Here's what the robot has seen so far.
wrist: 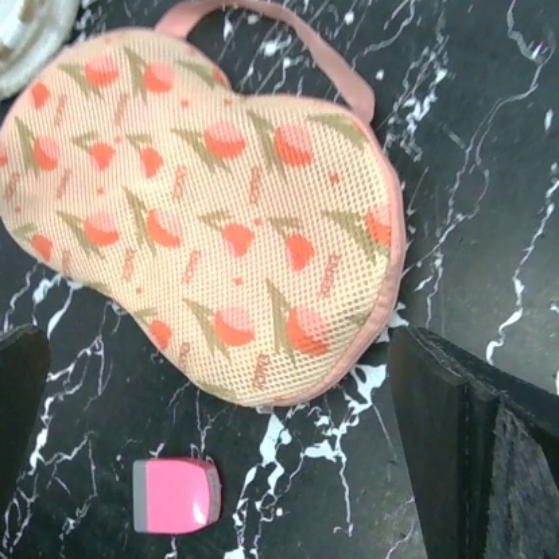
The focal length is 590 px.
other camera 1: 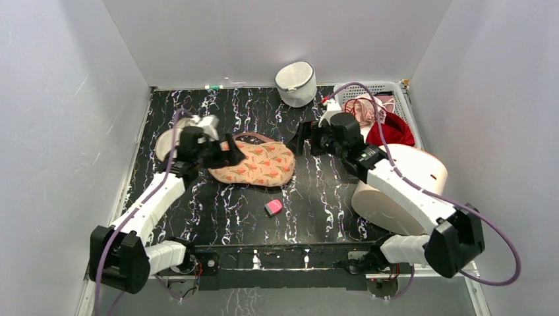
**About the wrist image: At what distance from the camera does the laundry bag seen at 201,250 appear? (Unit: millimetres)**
Around 352 mm

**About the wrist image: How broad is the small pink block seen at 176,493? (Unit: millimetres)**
Around 56 mm

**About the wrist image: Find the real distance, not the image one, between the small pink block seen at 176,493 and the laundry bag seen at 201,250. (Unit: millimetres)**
Around 146 mm

